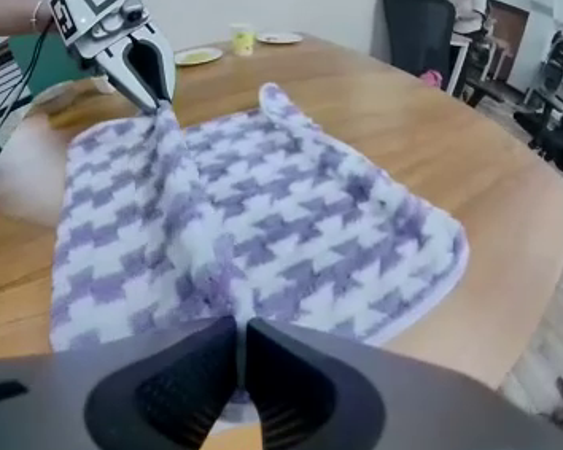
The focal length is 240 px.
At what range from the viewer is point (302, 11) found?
74.3 centimetres

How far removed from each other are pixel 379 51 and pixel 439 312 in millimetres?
1369

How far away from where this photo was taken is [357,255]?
0.201m

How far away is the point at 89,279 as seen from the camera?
0.533 ft

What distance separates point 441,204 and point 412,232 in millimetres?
85

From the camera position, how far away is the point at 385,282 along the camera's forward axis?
18.6 cm

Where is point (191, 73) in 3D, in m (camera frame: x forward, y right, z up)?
(0.479, -0.208, 0.362)

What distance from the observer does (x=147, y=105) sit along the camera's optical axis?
0.826ft

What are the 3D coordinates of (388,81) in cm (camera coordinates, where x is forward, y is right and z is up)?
(48.2, 25.7, 32.2)

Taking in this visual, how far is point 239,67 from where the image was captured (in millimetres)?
505

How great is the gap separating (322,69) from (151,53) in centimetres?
41.1

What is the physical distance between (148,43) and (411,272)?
0.393 m

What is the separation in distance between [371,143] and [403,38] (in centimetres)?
109.2

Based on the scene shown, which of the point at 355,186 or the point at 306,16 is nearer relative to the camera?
the point at 355,186

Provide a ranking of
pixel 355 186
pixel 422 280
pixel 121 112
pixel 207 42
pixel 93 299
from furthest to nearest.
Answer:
pixel 207 42
pixel 121 112
pixel 355 186
pixel 422 280
pixel 93 299

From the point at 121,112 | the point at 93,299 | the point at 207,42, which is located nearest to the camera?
the point at 93,299

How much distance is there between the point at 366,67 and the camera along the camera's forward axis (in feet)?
1.759

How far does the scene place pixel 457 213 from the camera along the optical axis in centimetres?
25.3

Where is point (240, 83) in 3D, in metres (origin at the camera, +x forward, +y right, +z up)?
(0.446, -0.079, 0.297)

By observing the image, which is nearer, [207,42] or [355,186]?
[355,186]

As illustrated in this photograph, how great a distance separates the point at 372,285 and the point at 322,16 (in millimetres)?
1097

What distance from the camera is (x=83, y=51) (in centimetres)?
17.8

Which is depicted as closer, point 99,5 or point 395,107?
point 99,5
